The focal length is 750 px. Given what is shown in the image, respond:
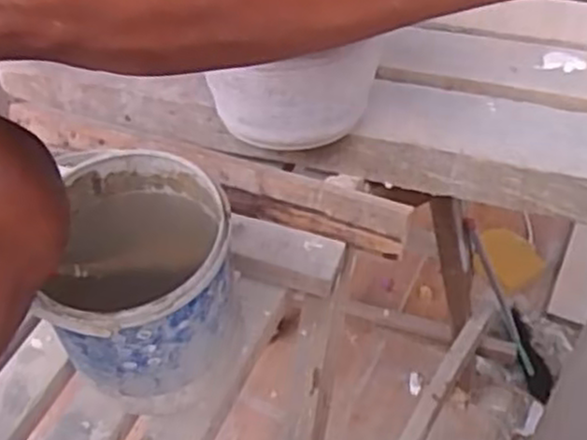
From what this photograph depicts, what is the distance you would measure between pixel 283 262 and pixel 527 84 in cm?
34.2

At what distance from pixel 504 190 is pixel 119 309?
1.376 ft

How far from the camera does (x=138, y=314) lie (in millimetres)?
573

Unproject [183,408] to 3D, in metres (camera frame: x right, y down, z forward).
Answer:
(-0.104, 0.178, 0.705)

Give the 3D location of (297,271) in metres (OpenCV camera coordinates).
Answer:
(0.004, 0.052, 0.765)

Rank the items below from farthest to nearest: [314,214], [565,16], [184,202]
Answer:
[565,16], [314,214], [184,202]

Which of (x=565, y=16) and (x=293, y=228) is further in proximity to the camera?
(x=565, y=16)

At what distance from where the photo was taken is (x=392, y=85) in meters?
0.865

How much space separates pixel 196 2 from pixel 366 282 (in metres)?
1.988

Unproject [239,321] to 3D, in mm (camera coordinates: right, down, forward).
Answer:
(-55, 104, 766)

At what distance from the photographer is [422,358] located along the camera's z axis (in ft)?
6.777

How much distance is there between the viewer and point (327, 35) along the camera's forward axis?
0.776 ft

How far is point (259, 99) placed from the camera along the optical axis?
711 millimetres

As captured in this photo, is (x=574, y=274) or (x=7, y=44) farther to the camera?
(x=574, y=274)

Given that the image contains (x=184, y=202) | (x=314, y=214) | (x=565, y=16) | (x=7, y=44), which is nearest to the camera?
(x=7, y=44)

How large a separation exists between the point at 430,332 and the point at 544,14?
1.099 metres

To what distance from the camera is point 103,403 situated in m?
0.717

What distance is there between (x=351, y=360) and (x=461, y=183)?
1365 millimetres

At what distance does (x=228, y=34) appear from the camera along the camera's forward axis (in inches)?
9.56

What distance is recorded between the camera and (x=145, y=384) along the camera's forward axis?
25.96 inches

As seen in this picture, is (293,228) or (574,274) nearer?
(293,228)

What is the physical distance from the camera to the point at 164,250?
0.691 metres

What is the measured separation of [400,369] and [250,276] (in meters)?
1.362
